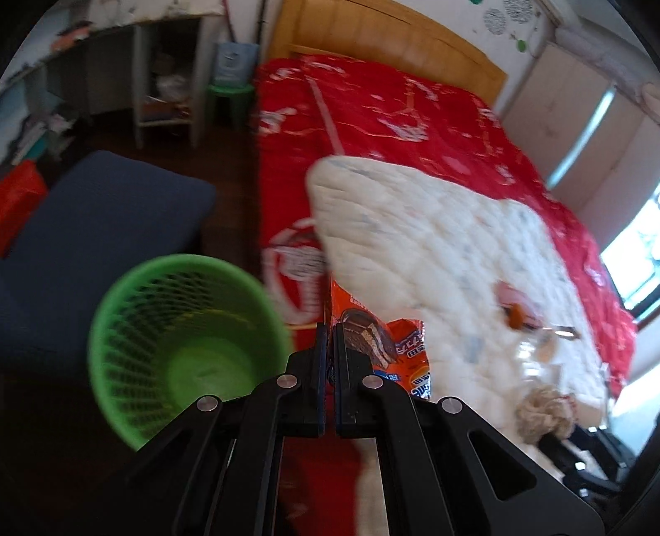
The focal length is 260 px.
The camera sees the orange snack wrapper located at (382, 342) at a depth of 6 in.
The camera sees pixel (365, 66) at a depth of 41 in.
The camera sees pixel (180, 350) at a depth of 17 in.
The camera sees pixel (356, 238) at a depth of 13 in.
